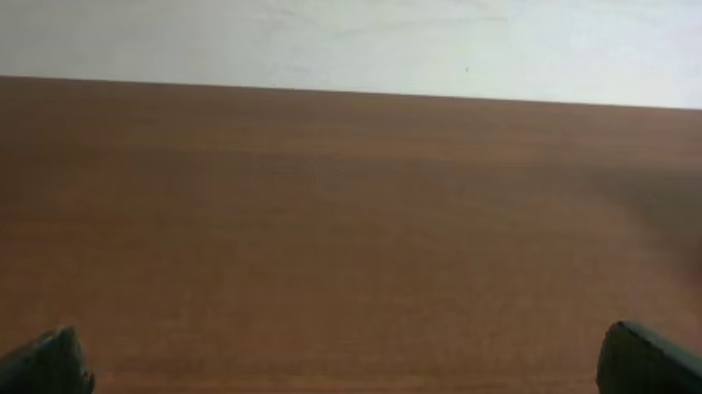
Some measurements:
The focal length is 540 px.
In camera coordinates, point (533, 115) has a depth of 0.597 m.
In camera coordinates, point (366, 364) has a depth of 0.308 m.
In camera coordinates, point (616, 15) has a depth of 0.573 m.
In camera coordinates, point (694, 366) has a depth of 0.076 m.
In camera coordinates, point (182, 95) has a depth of 0.592 m.
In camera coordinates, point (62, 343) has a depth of 0.090 m.
